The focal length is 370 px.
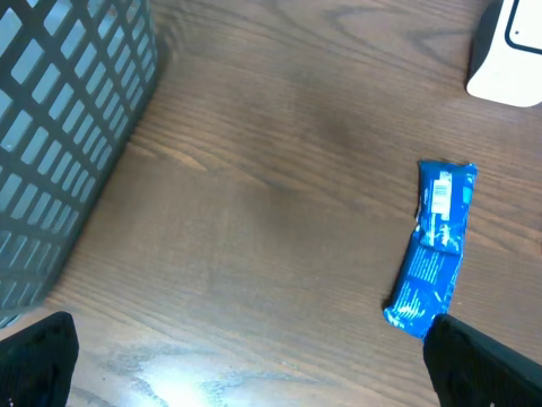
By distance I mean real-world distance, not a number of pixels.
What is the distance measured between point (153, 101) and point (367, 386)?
0.397 meters

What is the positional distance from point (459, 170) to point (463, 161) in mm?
38

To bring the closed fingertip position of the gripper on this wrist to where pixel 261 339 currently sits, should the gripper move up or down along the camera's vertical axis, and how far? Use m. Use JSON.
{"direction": "down", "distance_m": 0.105}

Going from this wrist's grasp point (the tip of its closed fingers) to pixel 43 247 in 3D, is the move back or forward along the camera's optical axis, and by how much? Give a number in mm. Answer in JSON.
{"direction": "forward", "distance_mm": 216}

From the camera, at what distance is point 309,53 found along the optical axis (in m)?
0.471

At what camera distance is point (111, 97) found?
327 millimetres

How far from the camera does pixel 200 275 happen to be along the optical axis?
38.8 cm

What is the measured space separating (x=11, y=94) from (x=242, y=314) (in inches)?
10.99

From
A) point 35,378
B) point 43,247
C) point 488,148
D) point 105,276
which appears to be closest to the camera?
point 35,378

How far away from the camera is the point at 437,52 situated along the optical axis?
0.482m

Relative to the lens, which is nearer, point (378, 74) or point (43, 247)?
point (43, 247)

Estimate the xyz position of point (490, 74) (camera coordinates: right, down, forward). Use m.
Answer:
(0.249, -0.147, 0.429)

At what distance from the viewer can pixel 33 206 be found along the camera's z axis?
26.9 cm

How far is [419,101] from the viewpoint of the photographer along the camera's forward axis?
0.461 m

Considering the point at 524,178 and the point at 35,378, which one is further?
the point at 524,178

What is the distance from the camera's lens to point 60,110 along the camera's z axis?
256mm

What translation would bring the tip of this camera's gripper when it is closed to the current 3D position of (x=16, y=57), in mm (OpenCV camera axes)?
(-136, -116, 100)

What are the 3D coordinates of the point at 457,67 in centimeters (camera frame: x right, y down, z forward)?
(23.6, -17.3, 47.7)

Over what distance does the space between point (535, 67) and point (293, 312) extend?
0.372m

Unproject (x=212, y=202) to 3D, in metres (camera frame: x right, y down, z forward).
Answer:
(-0.066, -0.001, 0.411)

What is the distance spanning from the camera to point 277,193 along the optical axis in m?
0.418

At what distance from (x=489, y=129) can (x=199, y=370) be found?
1.416 feet

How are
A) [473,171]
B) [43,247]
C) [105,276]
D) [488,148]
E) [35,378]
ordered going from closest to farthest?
[35,378]
[43,247]
[105,276]
[473,171]
[488,148]

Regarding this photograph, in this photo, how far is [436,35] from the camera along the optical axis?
0.489 meters

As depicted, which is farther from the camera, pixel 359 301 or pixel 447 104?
pixel 447 104

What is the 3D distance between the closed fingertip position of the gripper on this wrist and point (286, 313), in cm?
30.0

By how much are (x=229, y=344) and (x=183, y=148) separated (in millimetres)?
223
